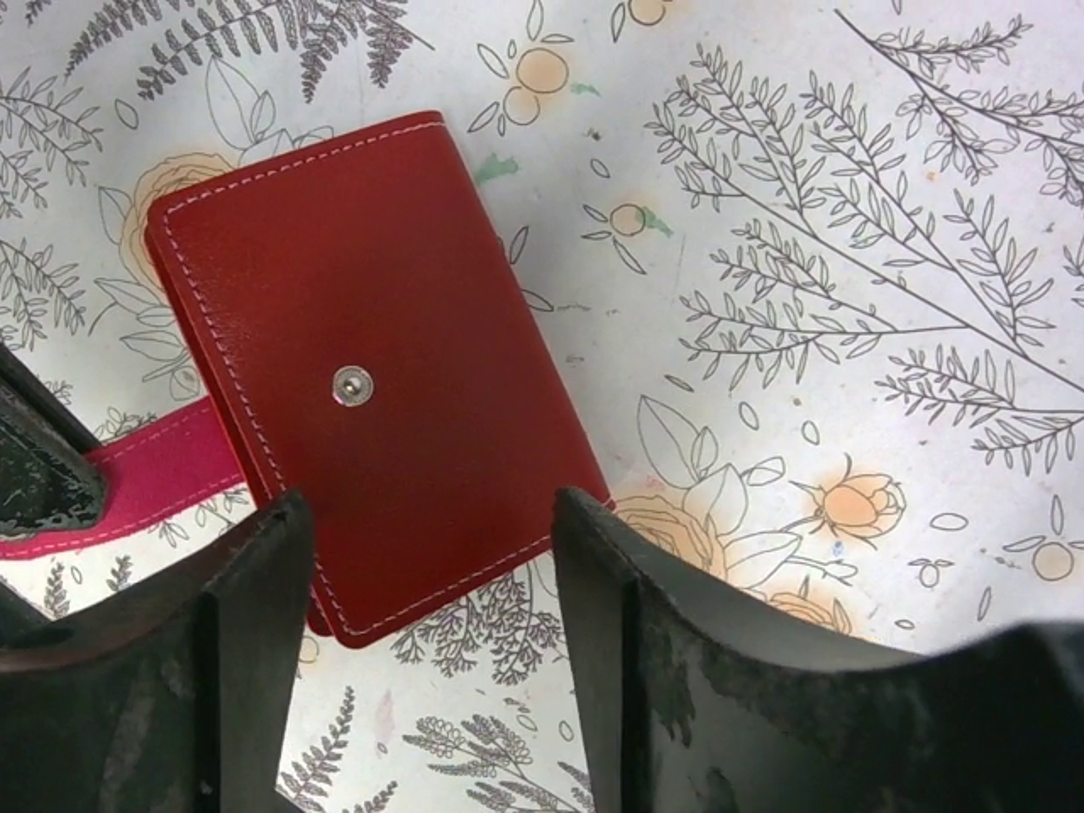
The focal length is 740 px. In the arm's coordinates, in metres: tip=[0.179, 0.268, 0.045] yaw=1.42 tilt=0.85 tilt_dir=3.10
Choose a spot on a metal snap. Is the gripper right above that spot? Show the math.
Metal snap: at (351, 380)
Spot straight below the gripper: (436, 498)
Offset right in the image ≈ -0.017 m
Offset up in the image ≈ 0.026 m
Image right, in the arm's axes = (cos(yaw), sin(yaw)) = (cos(1.42), sin(1.42)) = (0.150, 0.989)
Image up, in the arm's axes = (-sin(yaw), cos(yaw)) = (-0.989, 0.150)
Move = offset right · image right + offset up · image up = -0.017 · (0.150, 0.989) + 0.026 · (-0.989, 0.150) = (-0.028, -0.013) m
Goal = tip + move = (0.179, 0.268) + (-0.028, -0.013) = (0.151, 0.255) m
Distance to move = √((-0.028)² + (-0.013)²) = 0.031 m
Lined up (within 0.02 m)? 0.031 ≥ 0.02, so no
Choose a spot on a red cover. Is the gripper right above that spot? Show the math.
Red cover: at (326, 253)
Spot straight below the gripper: (436, 498)
Offset right in the image ≈ -0.023 m
Offset up in the image ≈ 0.053 m
Image right, in the arm's axes = (cos(yaw), sin(yaw)) = (cos(1.42), sin(1.42)) = (0.150, 0.989)
Image up, in the arm's axes = (-sin(yaw), cos(yaw)) = (-0.989, 0.150)
Move = offset right · image right + offset up · image up = -0.023 · (0.150, 0.989) + 0.053 · (-0.989, 0.150) = (-0.056, -0.015) m
Goal = tip + move = (0.179, 0.268) + (-0.056, -0.015) = (0.123, 0.253) m
Distance to move = √((-0.056)² + (-0.015)²) = 0.058 m
Lined up (within 0.02 m)? 0.058 ≥ 0.02, so no
